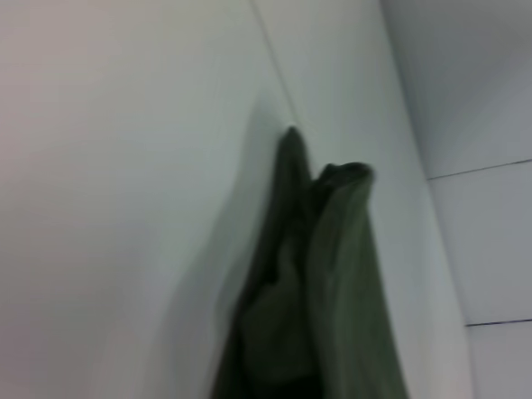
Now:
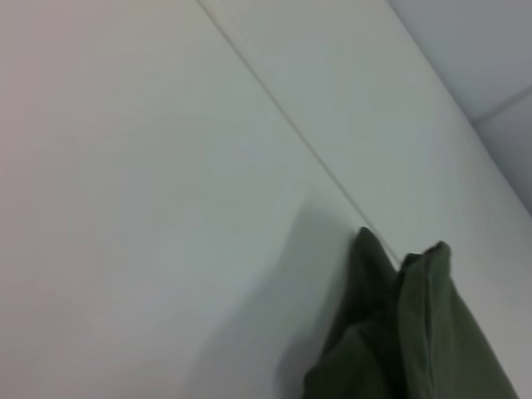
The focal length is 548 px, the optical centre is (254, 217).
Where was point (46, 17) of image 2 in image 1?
out of view
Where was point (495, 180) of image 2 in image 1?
[381, 34]
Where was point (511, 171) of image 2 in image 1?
[398, 34]
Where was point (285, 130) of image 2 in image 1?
out of view
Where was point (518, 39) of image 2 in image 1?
out of view
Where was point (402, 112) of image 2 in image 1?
out of view
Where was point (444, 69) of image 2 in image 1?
out of view
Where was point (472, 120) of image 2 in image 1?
out of view
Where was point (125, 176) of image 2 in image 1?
out of view
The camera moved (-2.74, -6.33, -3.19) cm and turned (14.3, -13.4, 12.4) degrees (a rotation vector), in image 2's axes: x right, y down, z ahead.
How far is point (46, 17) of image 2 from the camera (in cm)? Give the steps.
In image 1: out of view, so can't triangulate
Depth: about 20.6 cm
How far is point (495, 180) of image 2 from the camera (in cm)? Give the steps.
In image 1: (381, 34)
Lens distortion: small
With the camera's turn undone = (381, 34) rotated by (-14.3, 13.4, -12.4) degrees = (484, 132)
Disparity in y = 132 - 180 = -48 px
Pixels from centre = 132 - 217 = -85 px
Depth = (focal length * move down - pixels from centre * move ahead) / disparity = (548 * (-6.33) - (-85) * (-3.19)) / (-48) = (-3468.84 - 271.15) / (-48) = -3739.99 / (-48) = 77.9 cm
